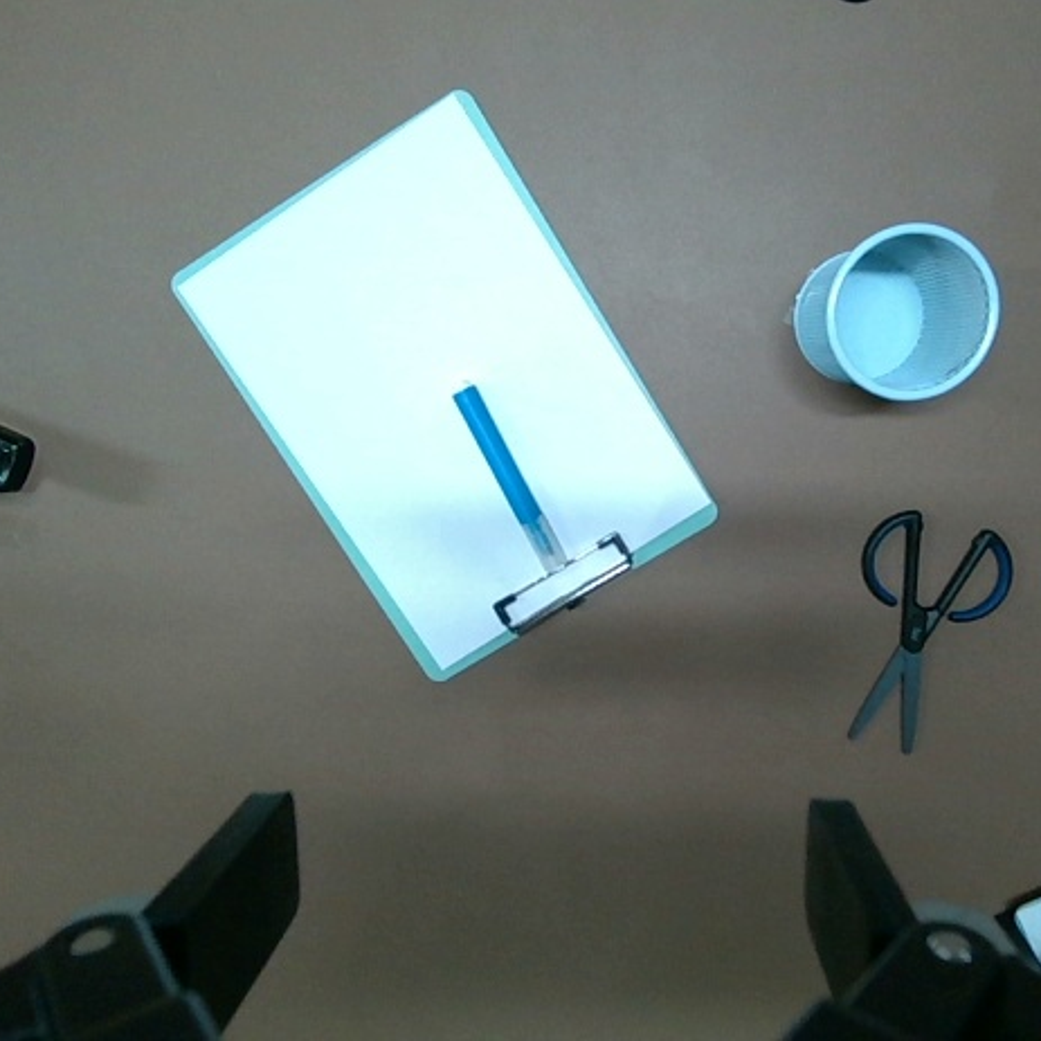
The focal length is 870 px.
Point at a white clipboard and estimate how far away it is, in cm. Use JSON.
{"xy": [414, 277], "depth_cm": 54.2}
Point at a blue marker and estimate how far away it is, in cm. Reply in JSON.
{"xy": [529, 513], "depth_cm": 55.3}
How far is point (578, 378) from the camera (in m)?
0.55
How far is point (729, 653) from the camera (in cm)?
57.8
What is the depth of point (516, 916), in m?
0.61
